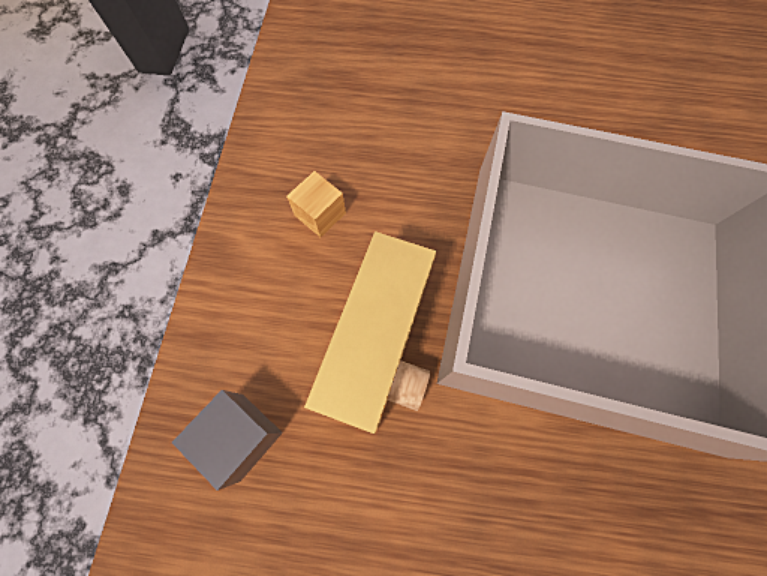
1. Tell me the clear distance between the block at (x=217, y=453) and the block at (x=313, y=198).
Around 14 centimetres
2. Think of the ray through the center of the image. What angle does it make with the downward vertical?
Around 19 degrees
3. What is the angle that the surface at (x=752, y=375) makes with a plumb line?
Around 0 degrees
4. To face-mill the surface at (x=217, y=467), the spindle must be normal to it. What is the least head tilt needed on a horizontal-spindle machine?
Around 90 degrees
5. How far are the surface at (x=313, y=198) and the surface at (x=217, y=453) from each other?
Around 20 centimetres
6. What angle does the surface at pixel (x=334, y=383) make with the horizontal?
Around 0 degrees
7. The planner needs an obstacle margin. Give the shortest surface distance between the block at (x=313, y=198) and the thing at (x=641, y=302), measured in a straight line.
Around 11 centimetres
